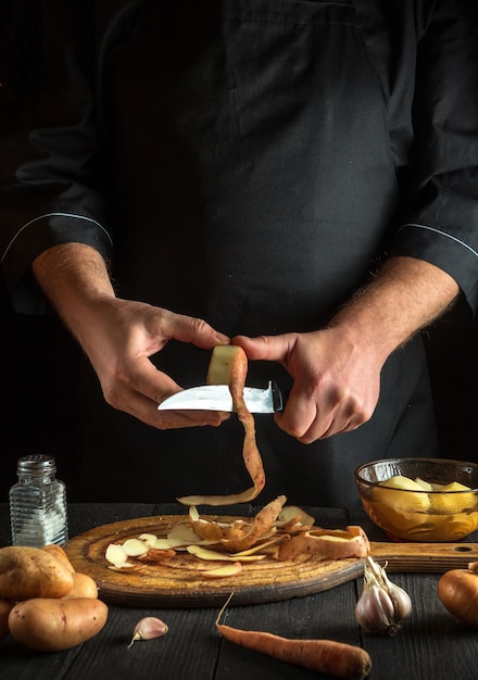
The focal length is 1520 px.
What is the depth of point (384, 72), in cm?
180.9
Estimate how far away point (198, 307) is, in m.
1.78
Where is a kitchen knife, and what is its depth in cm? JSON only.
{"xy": [224, 399], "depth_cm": 149.8}
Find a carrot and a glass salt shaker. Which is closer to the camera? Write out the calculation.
Carrot: at (303, 652), depth ≈ 125.8 cm
Glass salt shaker: at (38, 504), depth ≈ 151.3 cm
Depths: 125.8 < 151.3
Answer: carrot
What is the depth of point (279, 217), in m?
1.77
